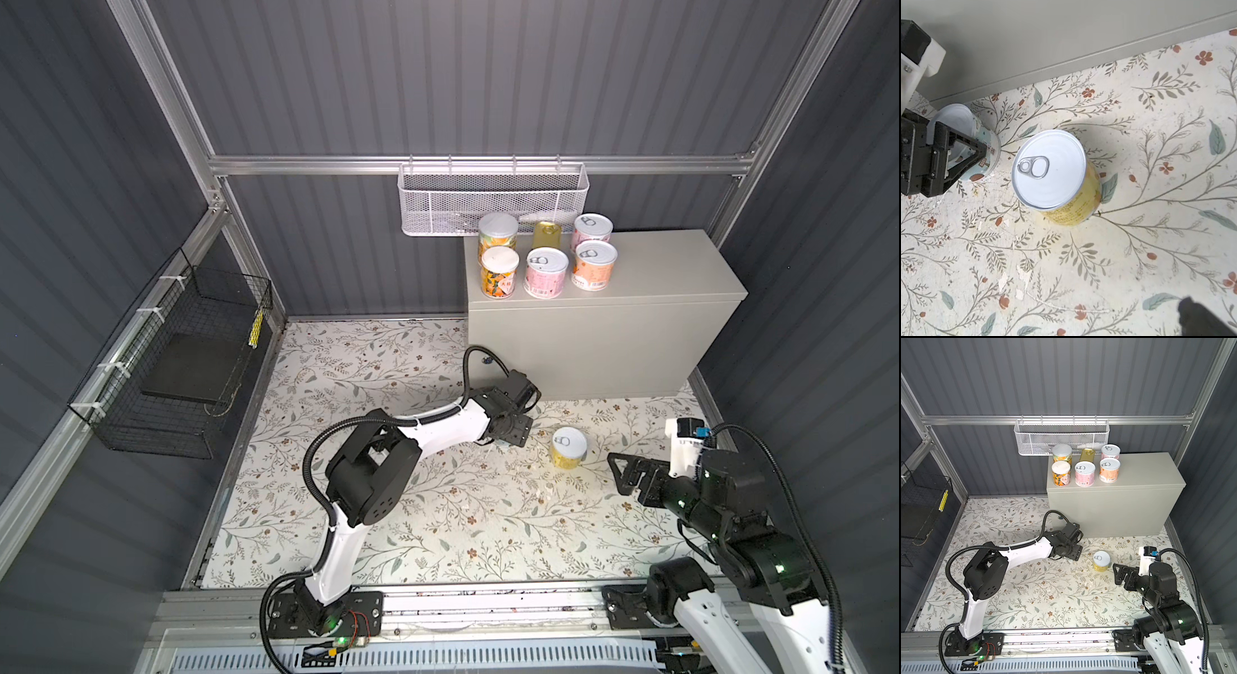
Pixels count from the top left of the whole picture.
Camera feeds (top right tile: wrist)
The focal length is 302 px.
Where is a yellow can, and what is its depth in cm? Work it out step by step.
Pixel: (1055, 169)
Endpoints: (1031, 137), (1078, 223)
Size in the image = √((1078 - 1031)² + (223 - 137)²) = 98 px
Real size ≈ 9.1 cm
Distance = focal length · real size / size in the image = 302 · 9.1 / 98 = 28.0 cm
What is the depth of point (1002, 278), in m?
0.321
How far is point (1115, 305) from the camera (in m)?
0.265
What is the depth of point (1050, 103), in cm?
38.8
